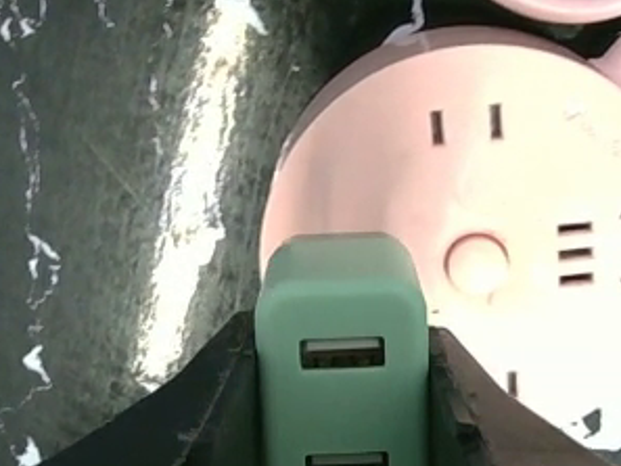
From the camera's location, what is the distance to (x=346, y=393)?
0.12 m

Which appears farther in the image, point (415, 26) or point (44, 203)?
point (44, 203)

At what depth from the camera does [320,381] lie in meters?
0.12

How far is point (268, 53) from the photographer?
0.657 feet

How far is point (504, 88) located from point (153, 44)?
86 mm

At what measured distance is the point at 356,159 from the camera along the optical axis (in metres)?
0.18

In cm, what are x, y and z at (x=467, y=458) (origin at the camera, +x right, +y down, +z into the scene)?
(1.8, 2.6, 9.4)

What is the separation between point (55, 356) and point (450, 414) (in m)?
0.16

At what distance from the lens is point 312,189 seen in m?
0.18

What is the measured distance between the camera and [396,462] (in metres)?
0.12

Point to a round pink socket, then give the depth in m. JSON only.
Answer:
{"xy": [494, 251], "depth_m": 0.181}

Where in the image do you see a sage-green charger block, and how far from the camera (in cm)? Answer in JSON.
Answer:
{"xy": [343, 408], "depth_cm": 12.5}

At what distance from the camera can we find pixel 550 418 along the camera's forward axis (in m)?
0.20

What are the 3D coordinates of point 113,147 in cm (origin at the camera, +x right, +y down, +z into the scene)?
(-5.0, -2.2, 21.1)

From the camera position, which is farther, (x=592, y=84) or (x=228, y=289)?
(x=228, y=289)

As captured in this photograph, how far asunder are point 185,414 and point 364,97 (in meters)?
0.10

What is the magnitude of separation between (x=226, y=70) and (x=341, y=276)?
0.307 feet

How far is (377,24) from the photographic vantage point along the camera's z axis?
0.644 feet

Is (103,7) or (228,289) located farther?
(228,289)
